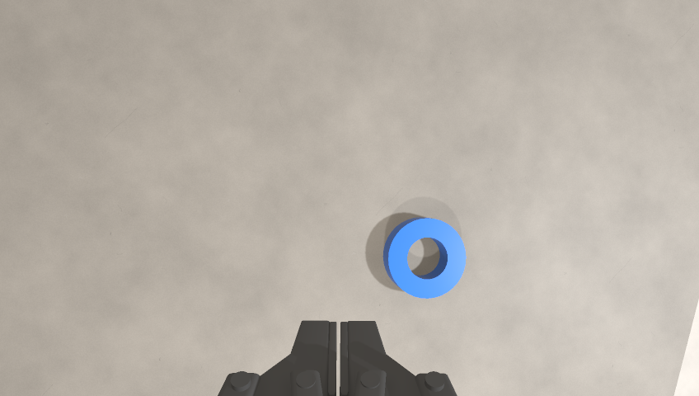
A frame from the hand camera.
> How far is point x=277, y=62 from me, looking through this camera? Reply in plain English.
The depth of point x=277, y=62 is 37.7 cm.
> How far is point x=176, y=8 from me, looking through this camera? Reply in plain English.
The depth of point x=176, y=8 is 36.7 cm.
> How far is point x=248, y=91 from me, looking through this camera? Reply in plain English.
The depth of point x=248, y=91 is 37.4 cm.
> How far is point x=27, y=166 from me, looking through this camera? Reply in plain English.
The depth of point x=27, y=166 is 35.3 cm.
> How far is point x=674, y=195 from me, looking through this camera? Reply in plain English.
The depth of point x=674, y=195 is 42.5 cm.
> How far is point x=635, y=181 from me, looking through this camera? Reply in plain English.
The depth of point x=635, y=181 is 42.0 cm.
